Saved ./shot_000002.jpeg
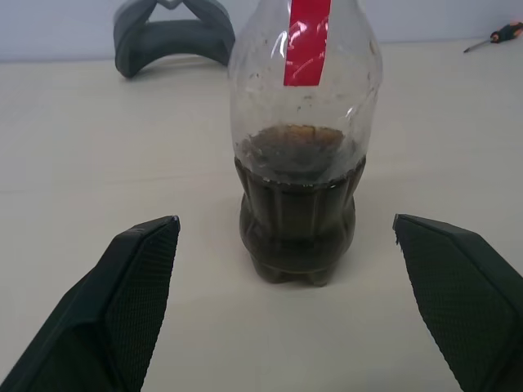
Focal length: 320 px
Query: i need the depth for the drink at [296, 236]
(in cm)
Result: Approx. 15.7 centimetres.
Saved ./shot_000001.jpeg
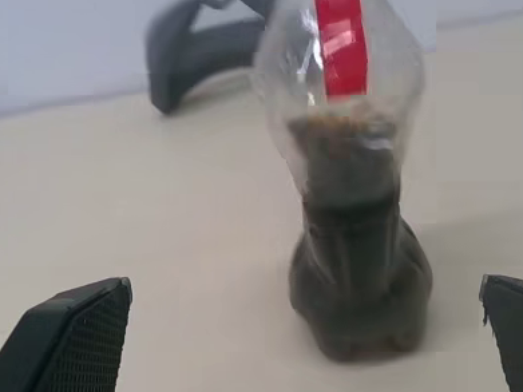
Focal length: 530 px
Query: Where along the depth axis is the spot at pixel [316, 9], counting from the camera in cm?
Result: Approx. 14.8 centimetres.
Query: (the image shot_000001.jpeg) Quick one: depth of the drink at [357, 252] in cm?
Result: Approx. 17.4 centimetres.
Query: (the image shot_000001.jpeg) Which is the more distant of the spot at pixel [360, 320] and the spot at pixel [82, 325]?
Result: The spot at pixel [360, 320].
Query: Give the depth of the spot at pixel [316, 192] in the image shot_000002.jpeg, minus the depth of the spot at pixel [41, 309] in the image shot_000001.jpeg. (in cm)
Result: 5.4 centimetres.
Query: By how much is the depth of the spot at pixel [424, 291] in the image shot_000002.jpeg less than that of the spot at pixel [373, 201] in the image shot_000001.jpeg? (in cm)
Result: 8.1 centimetres.
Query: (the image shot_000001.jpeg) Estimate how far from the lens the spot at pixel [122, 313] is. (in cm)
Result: Approx. 9.7 centimetres.
